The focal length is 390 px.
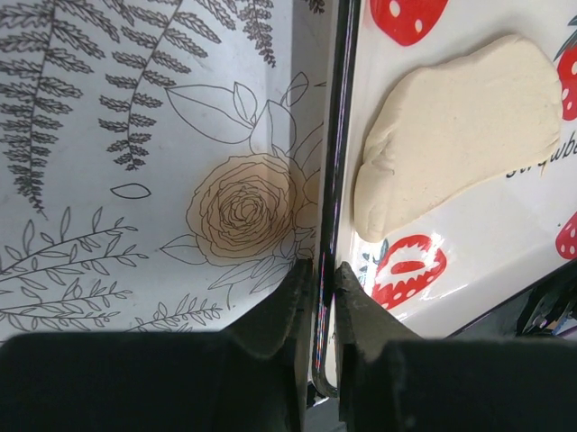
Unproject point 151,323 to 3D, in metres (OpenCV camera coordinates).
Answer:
(-0.044, 0.035, 0.130)

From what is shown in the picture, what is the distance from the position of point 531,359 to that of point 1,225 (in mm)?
107

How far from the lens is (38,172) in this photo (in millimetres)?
92

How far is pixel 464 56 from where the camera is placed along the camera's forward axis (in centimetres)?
13.3

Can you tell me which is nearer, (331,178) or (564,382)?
(564,382)

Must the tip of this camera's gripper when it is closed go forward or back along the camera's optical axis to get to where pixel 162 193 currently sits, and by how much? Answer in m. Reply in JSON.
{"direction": "back", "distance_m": 0.039}

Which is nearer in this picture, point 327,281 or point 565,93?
point 327,281

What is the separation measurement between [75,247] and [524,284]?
0.296 metres

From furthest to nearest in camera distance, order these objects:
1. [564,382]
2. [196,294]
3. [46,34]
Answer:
[196,294] → [46,34] → [564,382]

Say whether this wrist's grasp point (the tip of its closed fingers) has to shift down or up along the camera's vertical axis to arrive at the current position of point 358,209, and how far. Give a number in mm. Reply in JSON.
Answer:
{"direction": "up", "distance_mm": 23}

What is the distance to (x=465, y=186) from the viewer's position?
16.6 cm

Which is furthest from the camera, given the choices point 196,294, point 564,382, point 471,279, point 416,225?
point 471,279

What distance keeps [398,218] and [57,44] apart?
121 mm

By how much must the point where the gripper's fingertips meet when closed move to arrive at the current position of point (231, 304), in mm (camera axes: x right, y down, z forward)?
(-33, 12, -5)

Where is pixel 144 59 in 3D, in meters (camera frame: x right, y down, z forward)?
(-0.032, -0.035, 0.091)

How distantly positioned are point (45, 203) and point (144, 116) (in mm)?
31

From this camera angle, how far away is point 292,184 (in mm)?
129

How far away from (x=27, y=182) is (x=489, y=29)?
5.84 inches

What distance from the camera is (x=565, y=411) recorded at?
1.10 inches

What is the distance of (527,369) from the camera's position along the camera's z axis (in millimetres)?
30

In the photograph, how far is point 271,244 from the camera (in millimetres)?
138

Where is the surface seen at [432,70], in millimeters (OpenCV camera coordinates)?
(48, -49, 125)

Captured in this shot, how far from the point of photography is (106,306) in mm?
119

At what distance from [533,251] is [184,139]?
0.842ft

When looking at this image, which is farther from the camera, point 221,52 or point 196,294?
point 196,294

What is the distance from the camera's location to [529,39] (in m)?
0.145

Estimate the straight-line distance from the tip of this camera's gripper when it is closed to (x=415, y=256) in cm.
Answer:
5.8
